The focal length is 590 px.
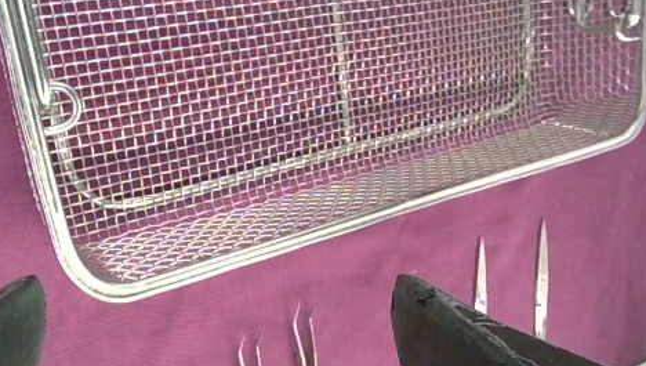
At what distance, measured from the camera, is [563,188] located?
462mm

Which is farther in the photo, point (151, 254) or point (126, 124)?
point (126, 124)

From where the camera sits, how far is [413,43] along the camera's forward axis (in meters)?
0.36

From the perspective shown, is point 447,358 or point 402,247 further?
point 402,247

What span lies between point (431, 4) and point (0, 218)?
0.870 feet

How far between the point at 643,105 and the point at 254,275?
249 mm

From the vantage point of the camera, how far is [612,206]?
502 mm

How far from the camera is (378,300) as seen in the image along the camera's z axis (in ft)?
1.22

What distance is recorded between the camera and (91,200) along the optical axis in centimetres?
25.9

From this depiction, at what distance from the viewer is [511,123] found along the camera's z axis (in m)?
0.42

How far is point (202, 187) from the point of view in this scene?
0.29 m

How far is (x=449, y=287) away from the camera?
0.41 m

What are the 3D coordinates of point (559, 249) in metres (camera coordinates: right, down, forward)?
(0.171, 0.050, 0.470)

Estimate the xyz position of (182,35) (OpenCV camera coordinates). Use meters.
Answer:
(-0.066, -0.069, 0.275)

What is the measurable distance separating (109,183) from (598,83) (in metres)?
0.29

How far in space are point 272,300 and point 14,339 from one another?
0.21 m

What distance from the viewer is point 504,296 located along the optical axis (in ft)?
1.45

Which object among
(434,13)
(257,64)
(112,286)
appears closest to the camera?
(112,286)

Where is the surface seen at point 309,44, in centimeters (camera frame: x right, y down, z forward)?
(-0.9, -7.3, 32.2)

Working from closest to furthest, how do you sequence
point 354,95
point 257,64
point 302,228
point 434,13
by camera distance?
point 302,228
point 257,64
point 354,95
point 434,13

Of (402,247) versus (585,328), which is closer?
(402,247)

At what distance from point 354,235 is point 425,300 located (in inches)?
8.87

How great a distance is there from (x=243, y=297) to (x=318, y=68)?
0.13 meters
